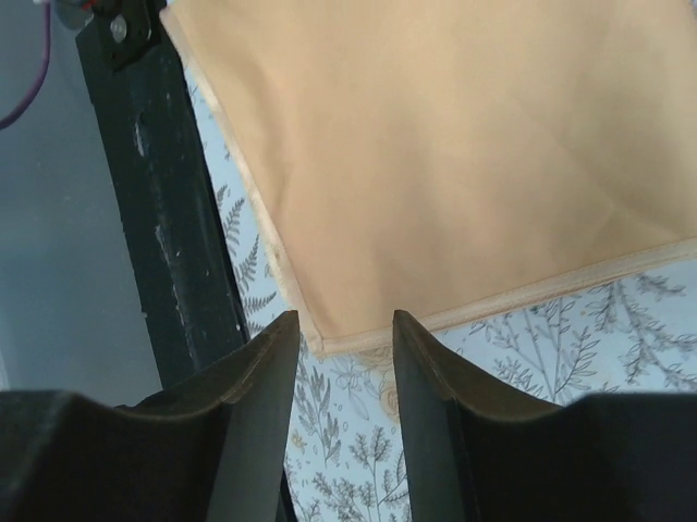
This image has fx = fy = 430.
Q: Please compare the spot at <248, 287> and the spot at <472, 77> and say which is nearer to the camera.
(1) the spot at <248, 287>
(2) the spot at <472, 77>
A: 2
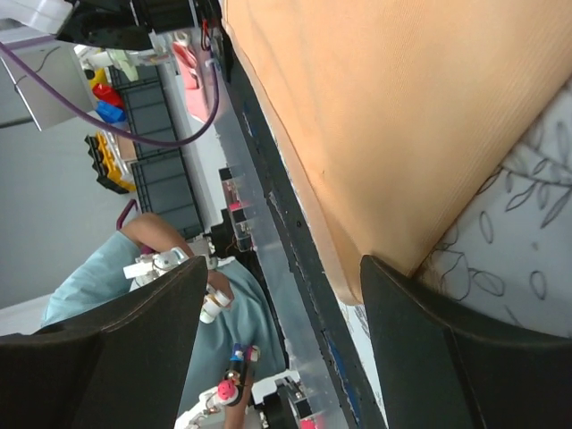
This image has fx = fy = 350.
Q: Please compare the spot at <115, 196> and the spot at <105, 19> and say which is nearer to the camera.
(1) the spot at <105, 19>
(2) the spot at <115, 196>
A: 1
